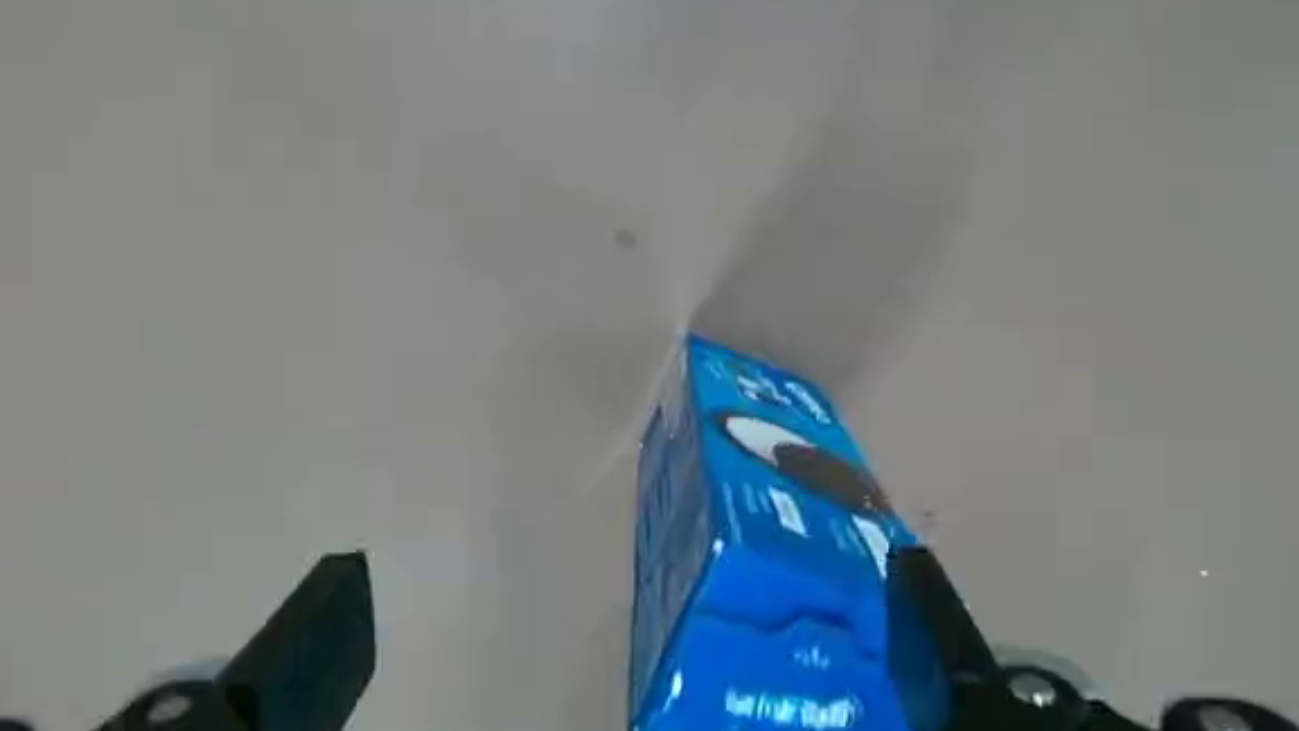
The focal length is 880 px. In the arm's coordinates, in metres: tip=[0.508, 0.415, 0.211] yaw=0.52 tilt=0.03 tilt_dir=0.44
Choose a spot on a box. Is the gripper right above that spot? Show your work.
Box: pixel (767, 529)
Where the gripper would land: (649, 325)
Gap right in the picture: about 0.028 m
Gap up in the picture: about -0.015 m
Picture right, in the arm's axes = (cos(yaw), sin(yaw)) = (cos(0.52), sin(0.52)) = (0.868, 0.497)
Picture up, in the arm's axes = (-sin(yaw), cos(yaw)) = (-0.497, 0.868)
Move = gap right * picture right + gap up * picture up = 0.028 * (0.868, 0.497) + (-0.015) * (-0.497, 0.868) = (0.032, 0.001) m
Goal = tip + move = (0.508, 0.415) + (0.032, 0.001) = (0.540, 0.416) m
Distance to move = sqrt(0.032^2 + 0.001^2) = 0.032 m
Lined up (within 0.02 m)? 0.032 >= 0.02, so no
